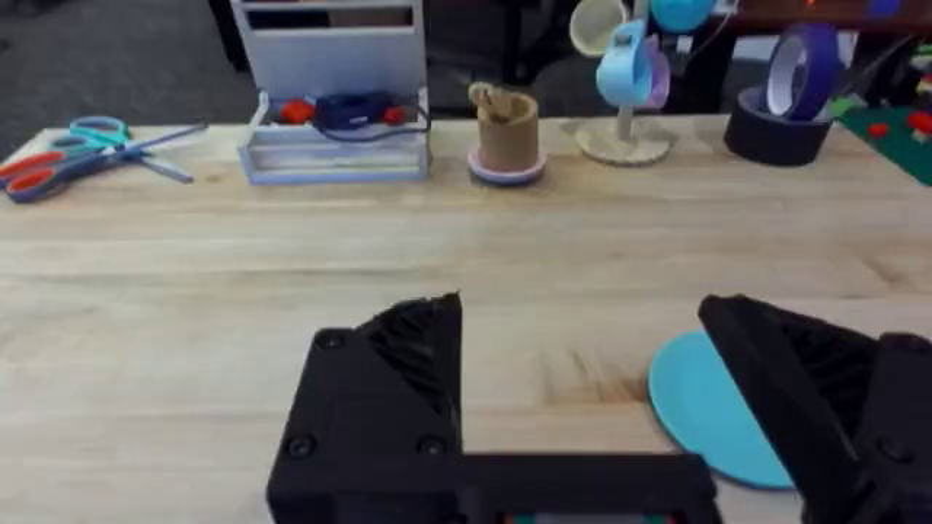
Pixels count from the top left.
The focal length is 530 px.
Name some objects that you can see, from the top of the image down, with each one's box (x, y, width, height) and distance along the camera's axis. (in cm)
1. white tool rack: [232, 0, 198, 185]; 55.0 cm
2. tape roll: [596, 19, 56, 87]; 48.7 cm
3. tape roll: [766, 23, 74, 98]; 50.2 cm
4. tape roll: [724, 87, 108, 79]; 54.6 cm
5. brown cup: [478, 93, 61, 79]; 50.7 cm
6. scissors: [50, 116, 144, 67]; 60.6 cm
7. scissors: [0, 124, 207, 80]; 53.8 cm
8. pink saucer: [467, 147, 79, 38]; 52.0 cm
9. turquoise plate: [648, 332, 144, 157]; 34.0 cm

